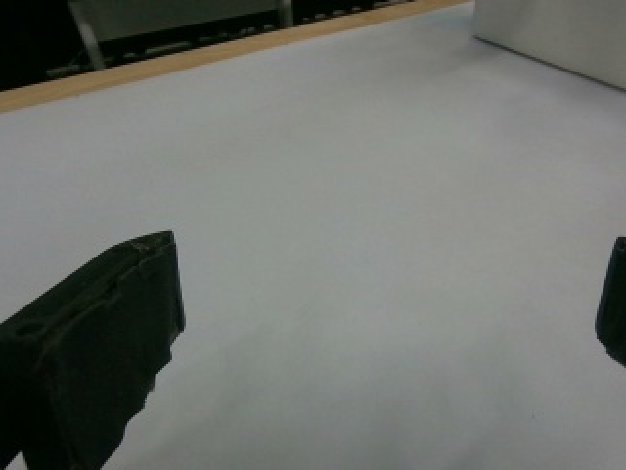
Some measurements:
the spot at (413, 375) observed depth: 16.7 centimeters
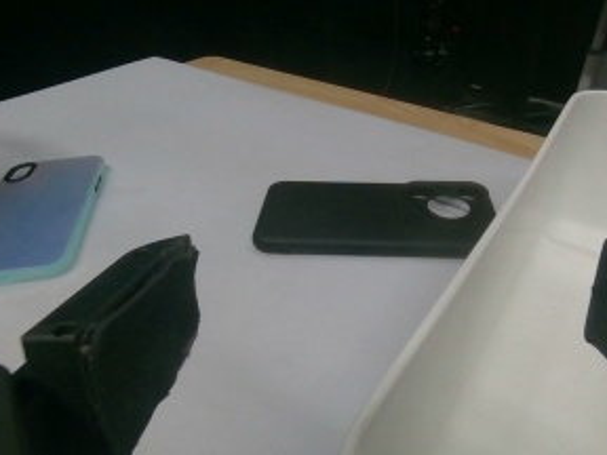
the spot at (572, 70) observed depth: 174.3 centimeters
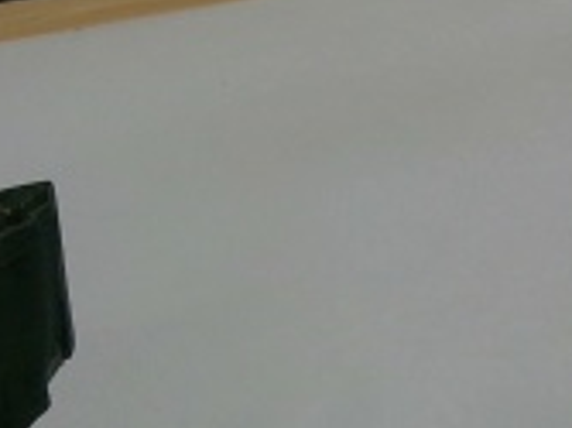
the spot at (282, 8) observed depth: 42.8 centimeters
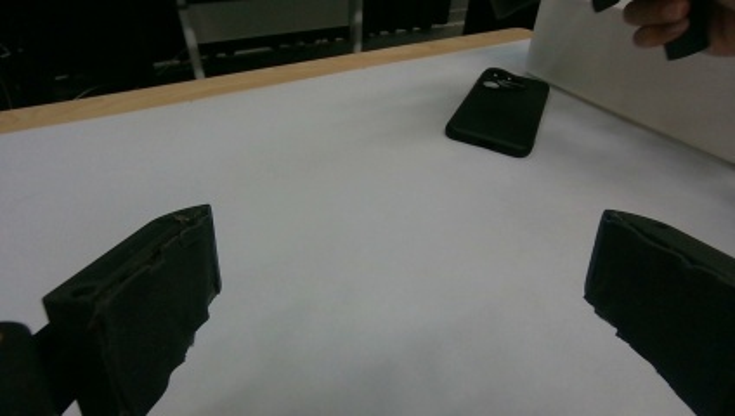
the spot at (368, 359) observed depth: 18.0 centimeters
